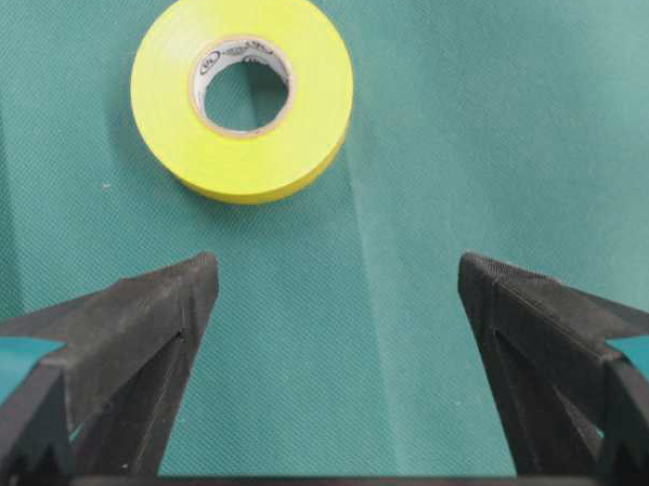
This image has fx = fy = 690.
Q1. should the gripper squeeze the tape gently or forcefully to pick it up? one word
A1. gently

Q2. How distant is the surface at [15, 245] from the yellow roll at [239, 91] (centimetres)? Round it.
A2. 10 cm

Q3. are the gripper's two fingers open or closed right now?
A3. they're open, with a gap between them.

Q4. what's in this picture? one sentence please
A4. a roll of yellow tape lies on a green cloth surface, with two dark gripper fingers reaching in from the bottom corners.

